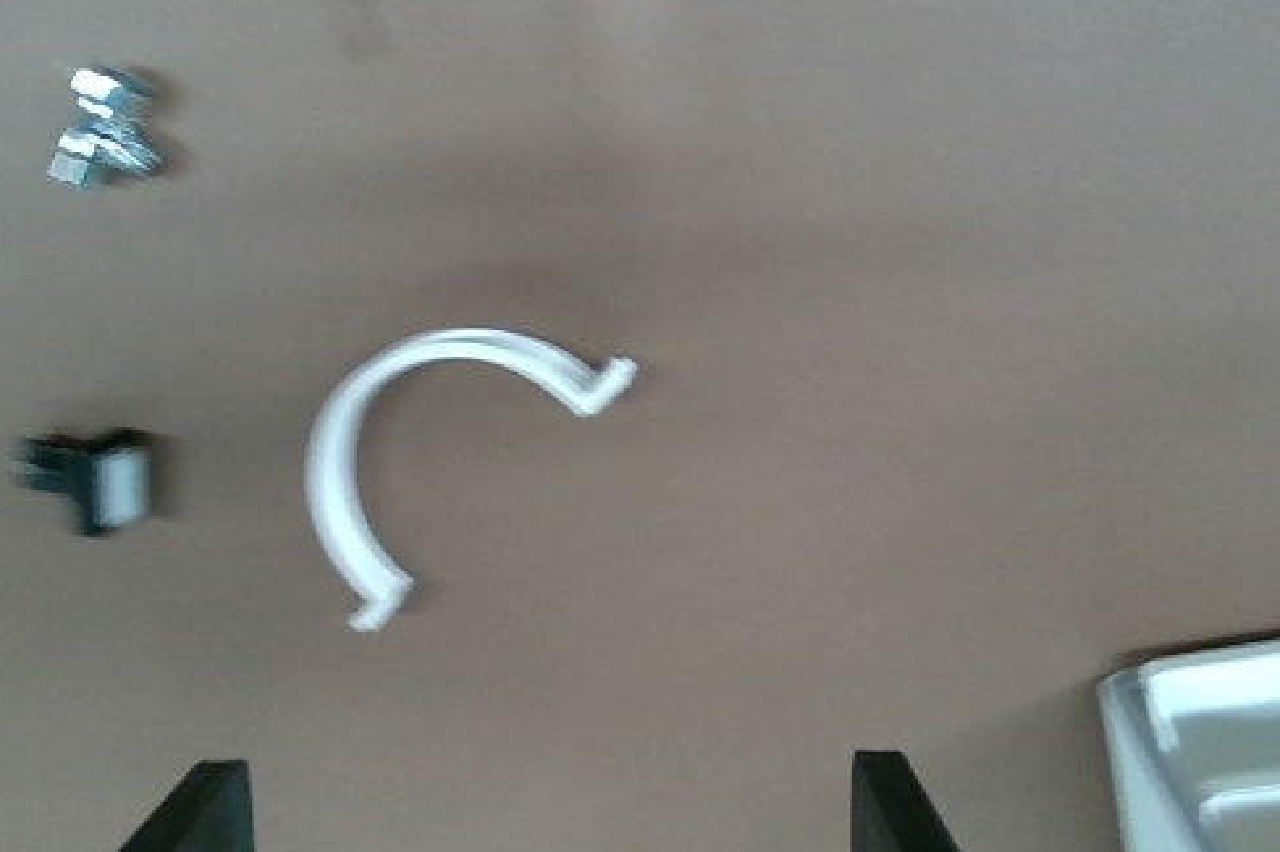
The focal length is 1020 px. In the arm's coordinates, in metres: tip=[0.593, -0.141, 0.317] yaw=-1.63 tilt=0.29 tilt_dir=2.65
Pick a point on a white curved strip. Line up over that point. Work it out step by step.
White curved strip: pixel (552, 368)
Going straight down, the gripper lands at: (686, 278)
Gap right in the image ≈ -0.062 m
Gap up in the image ≈ -0.039 m
Image right, in the arm's axes = (cos(yaw), sin(yaw)) = (cos(-1.63), sin(-1.63)) = (-0.059, -0.998)
Image up, in the arm's axes = (-sin(yaw), cos(yaw)) = (0.998, -0.059)
Move = gap right * image right + gap up * image up = -0.062 * (-0.059, -0.998) + (-0.039) * (0.998, -0.059) = (-0.035, 0.064) m
Goal = tip + move = (0.593, -0.141) + (-0.035, 0.064) = (0.558, -0.077) m
Length of the move = sqrt((-0.035)^2 + 0.064^2) = 0.073 m
Lined up to begin with (within 0.02 m)? 0.073 >= 0.02, so no
